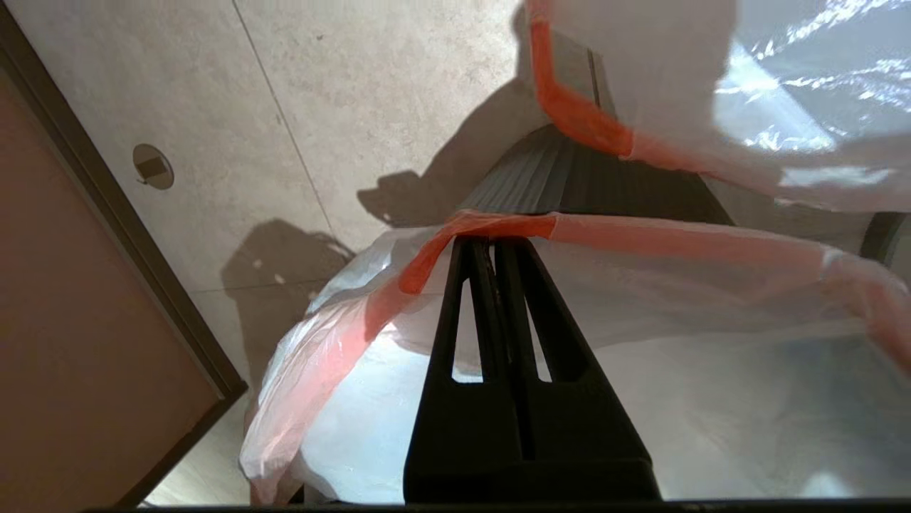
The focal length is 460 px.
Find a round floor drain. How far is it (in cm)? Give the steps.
Position in the image: (150, 161)
Edges: (142, 143), (163, 189)
Size in pixels = √((163 − 142)² + (189 − 143)²) = 51 px
Physical size ≈ 6.0 cm
Depth = focal length × physical size ÷ size in pixels = 460 × 6.0 ÷ 51 = 54.1 cm
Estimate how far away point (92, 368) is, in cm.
57.4
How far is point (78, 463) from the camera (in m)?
0.554
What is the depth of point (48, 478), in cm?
52.6
